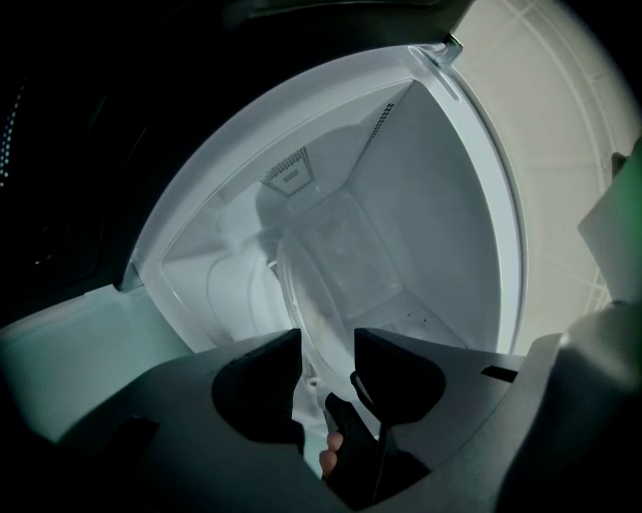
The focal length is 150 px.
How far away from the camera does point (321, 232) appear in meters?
0.32

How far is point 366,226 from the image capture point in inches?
12.39

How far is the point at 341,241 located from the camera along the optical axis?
32.4 centimetres

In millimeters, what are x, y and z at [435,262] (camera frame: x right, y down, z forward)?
(156, 11, 184)

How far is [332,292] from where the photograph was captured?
13.61 inches

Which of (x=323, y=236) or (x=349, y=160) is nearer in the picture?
(x=349, y=160)

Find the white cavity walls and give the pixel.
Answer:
[430, 230]

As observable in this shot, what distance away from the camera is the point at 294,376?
8.3 centimetres

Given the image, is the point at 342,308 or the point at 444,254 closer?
the point at 444,254

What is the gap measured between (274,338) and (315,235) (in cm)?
26.0

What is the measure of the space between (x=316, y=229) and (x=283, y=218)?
7.5cm

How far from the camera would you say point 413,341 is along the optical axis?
0.06 metres

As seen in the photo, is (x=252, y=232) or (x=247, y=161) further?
(x=252, y=232)

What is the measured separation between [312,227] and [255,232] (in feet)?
0.47

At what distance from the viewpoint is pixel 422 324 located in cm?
25.4

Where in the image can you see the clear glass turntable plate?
(290, 291)

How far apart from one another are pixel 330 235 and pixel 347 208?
0.07 metres

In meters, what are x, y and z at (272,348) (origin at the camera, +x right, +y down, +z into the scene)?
(-0.025, 0.046, 0.065)

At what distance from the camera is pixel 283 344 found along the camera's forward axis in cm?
7.2
